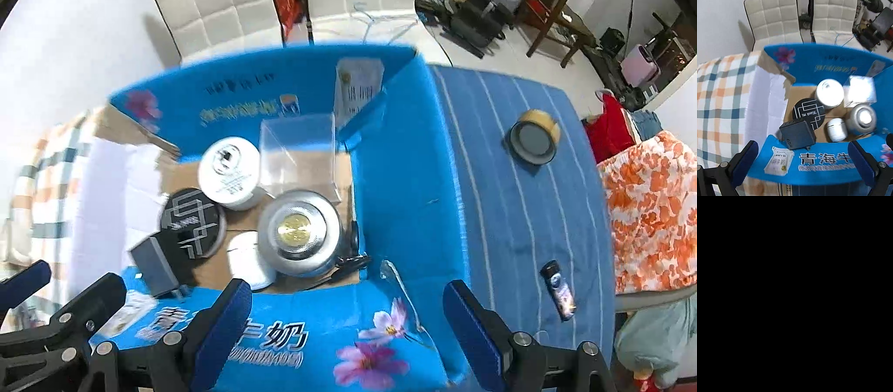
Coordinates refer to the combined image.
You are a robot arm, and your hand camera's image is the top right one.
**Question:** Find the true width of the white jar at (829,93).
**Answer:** It measures about 0.070m.

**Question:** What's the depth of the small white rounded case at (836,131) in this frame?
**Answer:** Its depth is about 0.235m.

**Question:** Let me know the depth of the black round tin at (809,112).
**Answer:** The black round tin at (809,112) sits about 0.242m away.

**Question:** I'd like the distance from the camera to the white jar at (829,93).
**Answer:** 0.247m.

